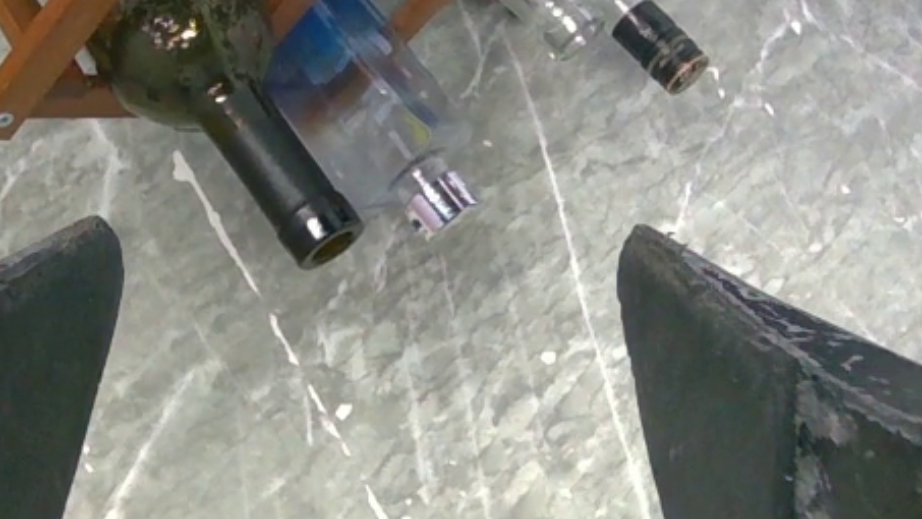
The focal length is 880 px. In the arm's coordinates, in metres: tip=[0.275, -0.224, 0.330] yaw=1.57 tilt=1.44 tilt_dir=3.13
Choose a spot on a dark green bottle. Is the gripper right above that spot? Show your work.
Dark green bottle: pixel (194, 27)
Where the gripper would land: (310, 512)
Gap right in the picture ≈ -0.061 m
Gap up in the picture ≈ 0.151 m
Picture right, in the arm's axes = (cos(yaw), sin(yaw)) = (cos(1.57), sin(1.57)) = (0.001, 1.000)
Picture up, in the arm's axes = (-sin(yaw), cos(yaw)) = (-1.000, 0.001)
Move = gap right · picture right + gap up · picture up = -0.061 · (0.001, 1.000) + 0.151 · (-1.000, 0.001) = (-0.151, -0.061) m
Goal = tip + move = (0.275, -0.224) + (-0.151, -0.061) = (0.124, -0.285) m
Length of the move = √((-0.151)² + (-0.061)²) = 0.163 m
Lined up (within 0.02 m)? 0.163 ≥ 0.02, so no
